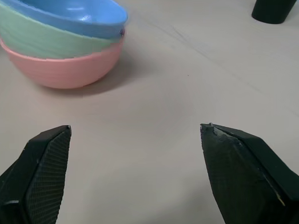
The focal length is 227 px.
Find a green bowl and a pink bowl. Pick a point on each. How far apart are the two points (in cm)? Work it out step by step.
Green bowl: at (39, 35), depth ≈ 18.5 cm
Pink bowl: at (63, 67), depth ≈ 20.2 cm
Gap in the image plane ≈ 2.8 cm
Depth gap = 20.2 - 18.5 = 1.7 cm
Distance = sqrt(gap in the image plane^2 + depth gap^2) = sqrt(2.8^2 + 1.7^2) = 3.3 cm
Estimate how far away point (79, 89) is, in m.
0.259
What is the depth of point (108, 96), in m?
0.253
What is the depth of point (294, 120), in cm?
24.1
